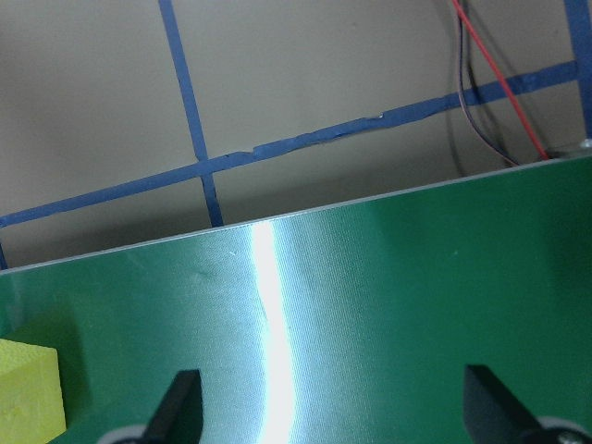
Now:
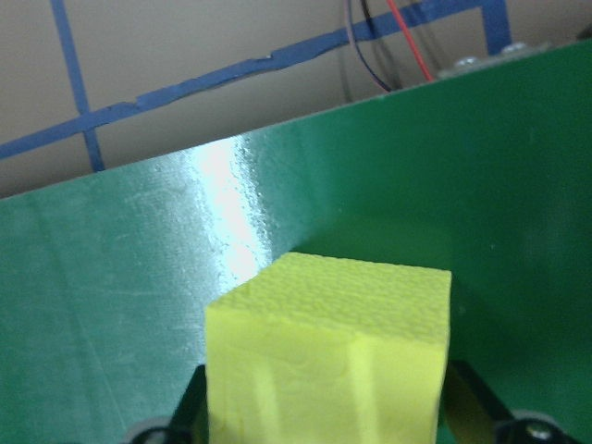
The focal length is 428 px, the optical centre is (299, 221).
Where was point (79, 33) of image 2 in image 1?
[200, 91]
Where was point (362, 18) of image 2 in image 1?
[469, 86]
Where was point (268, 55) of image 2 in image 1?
[380, 115]
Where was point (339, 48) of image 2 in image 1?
[447, 111]
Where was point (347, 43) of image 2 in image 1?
[456, 106]
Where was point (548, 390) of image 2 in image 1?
out of view
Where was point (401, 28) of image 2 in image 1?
[508, 95]
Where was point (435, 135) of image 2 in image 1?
[567, 203]
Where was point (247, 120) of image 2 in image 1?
[358, 170]
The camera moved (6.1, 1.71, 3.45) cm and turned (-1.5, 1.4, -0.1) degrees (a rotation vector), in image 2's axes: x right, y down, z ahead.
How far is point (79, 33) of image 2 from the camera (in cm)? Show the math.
Match in image 1: (200, 91)
Lens distortion: small
Corrected for the turn = (200, 91) rotated by (1.5, -1.4, 0.1) degrees = (188, 78)
Disparity in x = 188 - 79 = 109 px
Pixels from centre = 188 - 299 = -111 px
Depth = (focal length * move right - pixels from centre * move ahead) / disparity = (428 * 6.1 - (-111) * 3.45) / 109 = (2610.8 - (-382.95)) / 109 = 2993.75 / 109 = 27.5 cm
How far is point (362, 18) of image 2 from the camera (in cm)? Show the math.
Match in image 1: (469, 86)
Lens distortion: small
Corrected for the turn = (469, 86) rotated by (1.5, -1.4, 0.1) degrees = (459, 75)
Disparity in x = 459 - 362 = 97 px
Pixels from centre = 459 - 299 = 160 px
Depth = (focal length * move right - pixels from centre * move ahead) / disparity = (428 * 6.1 - 160 * 3.45) / 97 = (2610.8 - 552) / 97 = 2058.8 / 97 = 21.2 cm
